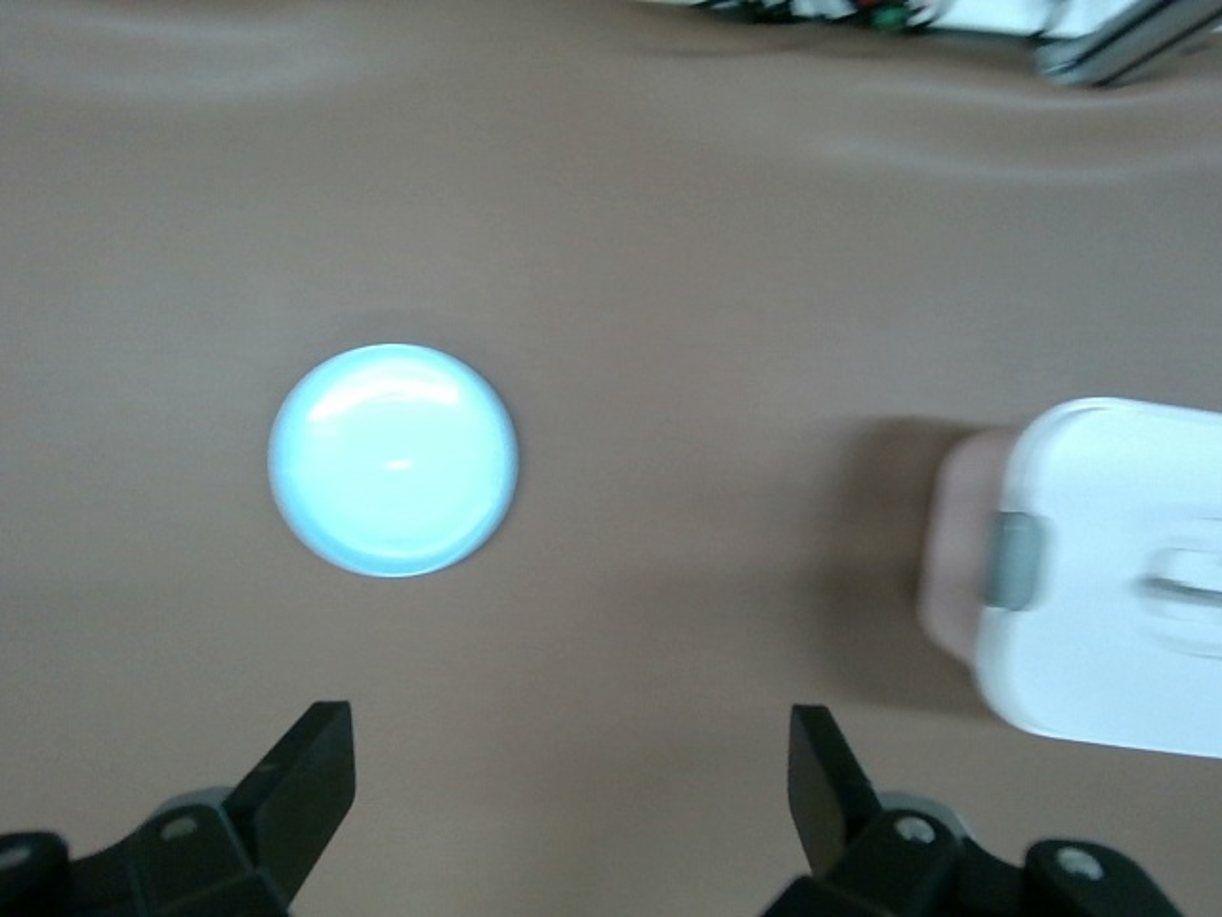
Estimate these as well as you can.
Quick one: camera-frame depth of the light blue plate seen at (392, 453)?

approximately 60.2cm

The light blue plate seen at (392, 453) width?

approximately 19.4cm

